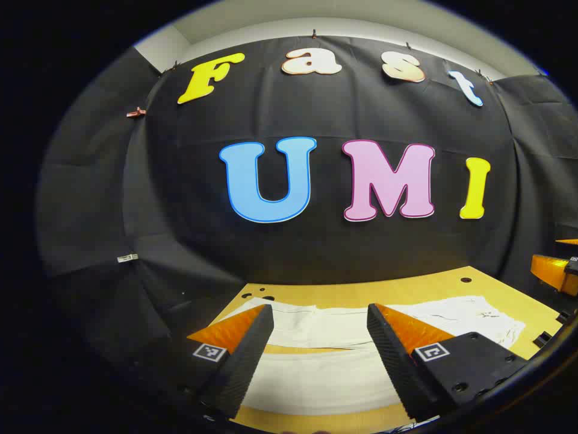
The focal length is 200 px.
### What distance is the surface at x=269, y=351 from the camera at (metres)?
0.380 metres

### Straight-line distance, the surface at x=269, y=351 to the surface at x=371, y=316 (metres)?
0.414 metres

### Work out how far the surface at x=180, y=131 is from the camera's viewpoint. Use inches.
24.3 inches

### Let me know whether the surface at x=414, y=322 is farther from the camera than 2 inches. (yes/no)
Yes

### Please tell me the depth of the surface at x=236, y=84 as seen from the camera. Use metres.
0.555 metres

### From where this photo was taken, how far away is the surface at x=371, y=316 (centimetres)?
12.3 centimetres

